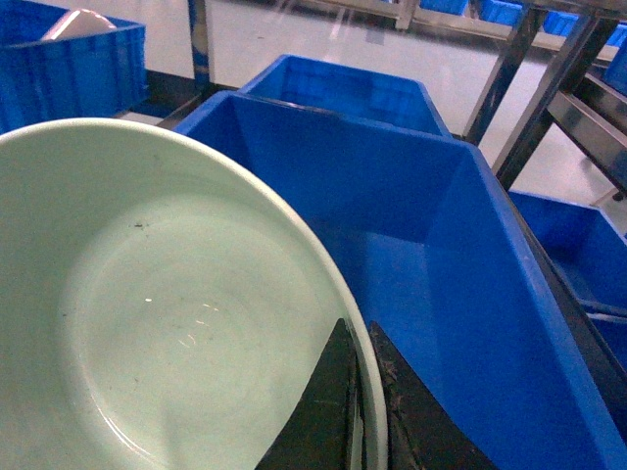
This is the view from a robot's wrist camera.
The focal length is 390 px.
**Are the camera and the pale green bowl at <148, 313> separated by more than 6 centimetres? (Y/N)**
Y

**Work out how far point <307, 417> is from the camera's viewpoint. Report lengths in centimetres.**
6.7

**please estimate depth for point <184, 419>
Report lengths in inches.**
4.7

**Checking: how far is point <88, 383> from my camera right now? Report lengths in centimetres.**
12.3

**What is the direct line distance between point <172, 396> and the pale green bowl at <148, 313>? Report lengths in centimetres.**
2.6

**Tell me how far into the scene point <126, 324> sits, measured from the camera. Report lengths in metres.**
0.121

